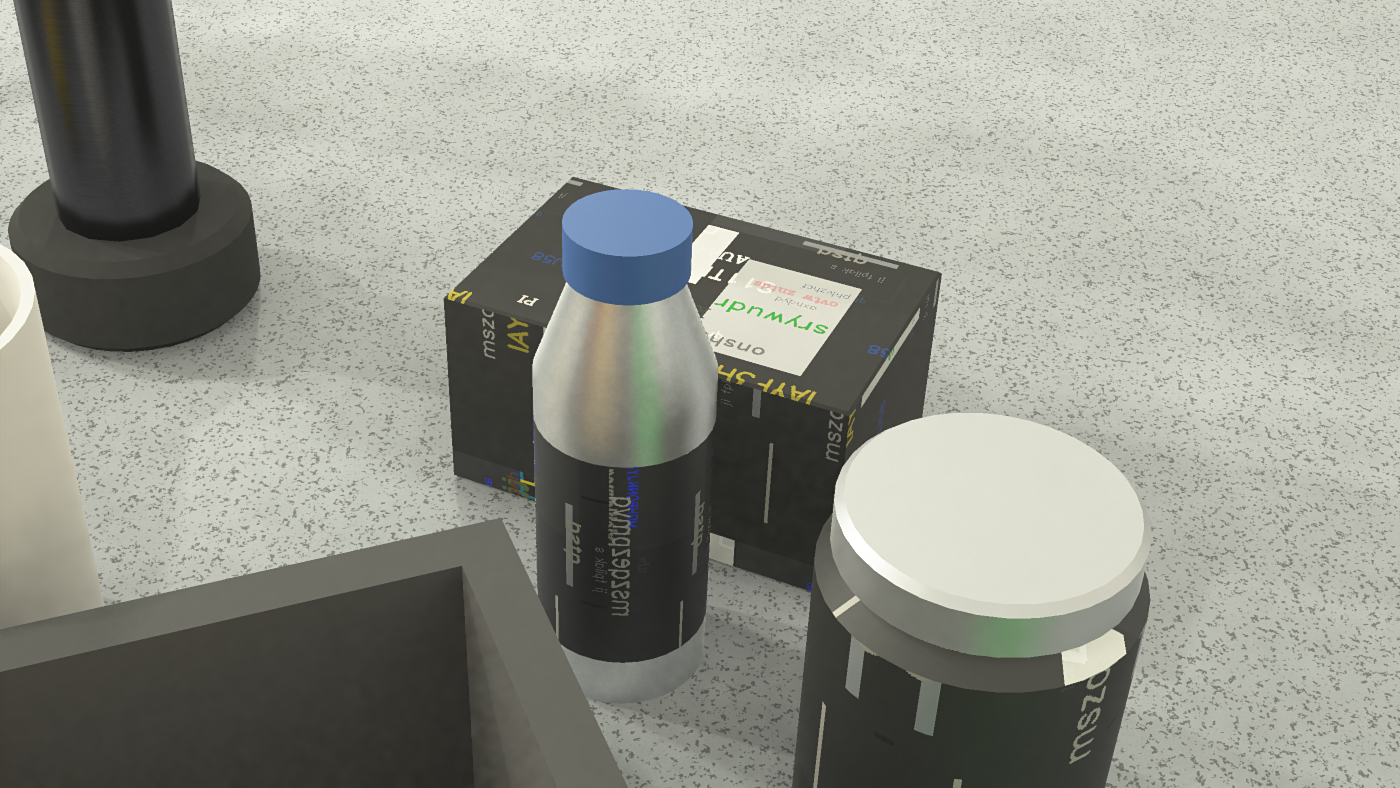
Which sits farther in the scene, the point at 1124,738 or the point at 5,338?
the point at 1124,738

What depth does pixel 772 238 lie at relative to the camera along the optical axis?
20.96 inches

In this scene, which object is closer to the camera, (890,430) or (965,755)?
(965,755)

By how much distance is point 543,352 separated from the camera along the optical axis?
421 mm

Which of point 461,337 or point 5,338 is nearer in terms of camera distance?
point 5,338

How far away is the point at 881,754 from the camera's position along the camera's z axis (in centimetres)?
38.6

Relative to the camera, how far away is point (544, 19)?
80.7cm

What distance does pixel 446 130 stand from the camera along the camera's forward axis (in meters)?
0.718

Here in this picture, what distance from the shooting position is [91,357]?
1.912ft

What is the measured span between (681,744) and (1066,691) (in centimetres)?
12.3

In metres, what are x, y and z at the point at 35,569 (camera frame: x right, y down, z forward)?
(-0.158, 0.042, 0.422)

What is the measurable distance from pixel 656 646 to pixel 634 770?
32mm

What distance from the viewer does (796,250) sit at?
0.527 metres

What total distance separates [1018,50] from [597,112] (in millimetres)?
200

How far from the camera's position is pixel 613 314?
405mm

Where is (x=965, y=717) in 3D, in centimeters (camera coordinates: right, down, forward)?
(5.5, 6.7, 37.0)

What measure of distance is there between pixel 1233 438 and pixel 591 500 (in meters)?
0.244

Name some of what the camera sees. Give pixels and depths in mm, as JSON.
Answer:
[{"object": "bottle", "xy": [625, 449], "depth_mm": 416}]
